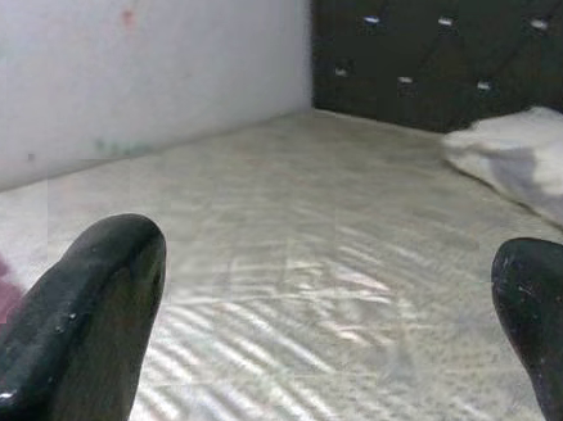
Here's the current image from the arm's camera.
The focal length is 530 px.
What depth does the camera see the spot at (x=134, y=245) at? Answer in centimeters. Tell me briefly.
Roughly 8.8 centimetres.
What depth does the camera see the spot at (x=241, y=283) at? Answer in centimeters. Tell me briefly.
Roughly 88.2 centimetres.
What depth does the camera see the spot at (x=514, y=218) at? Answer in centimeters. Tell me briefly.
Roughly 107.7 centimetres.
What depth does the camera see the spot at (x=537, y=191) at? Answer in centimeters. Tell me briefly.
Roughly 107.3 centimetres.
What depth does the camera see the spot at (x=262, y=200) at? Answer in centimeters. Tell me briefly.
Roughly 120.1 centimetres.
